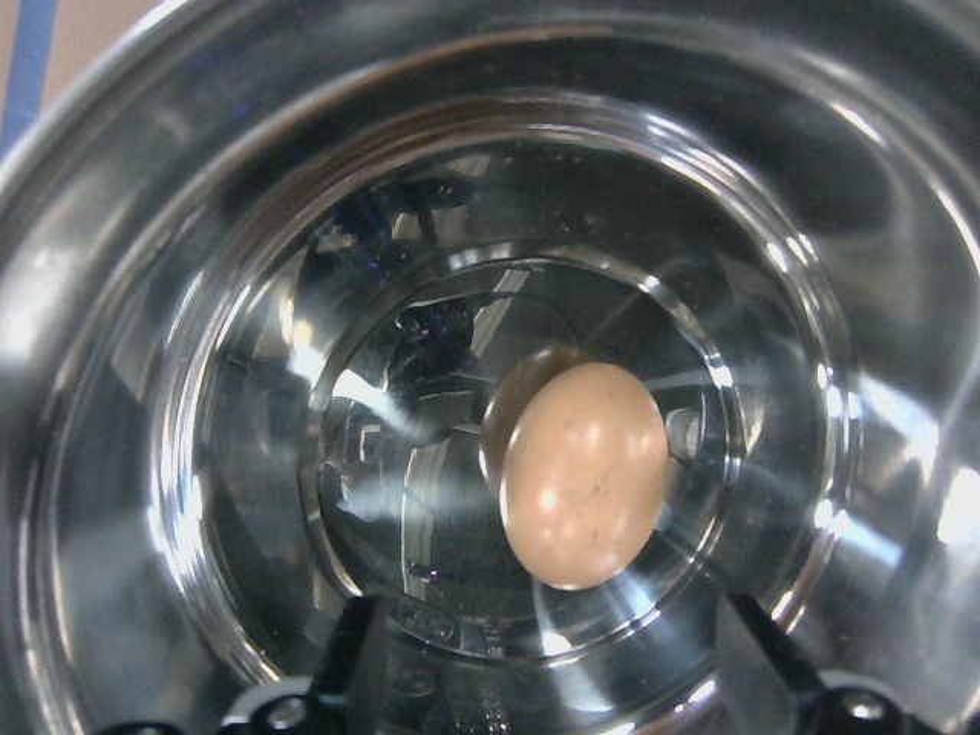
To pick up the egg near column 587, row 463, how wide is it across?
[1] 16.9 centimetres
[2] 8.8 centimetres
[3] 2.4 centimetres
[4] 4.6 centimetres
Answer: [4] 4.6 centimetres
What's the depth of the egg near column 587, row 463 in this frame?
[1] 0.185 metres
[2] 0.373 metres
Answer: [1] 0.185 metres
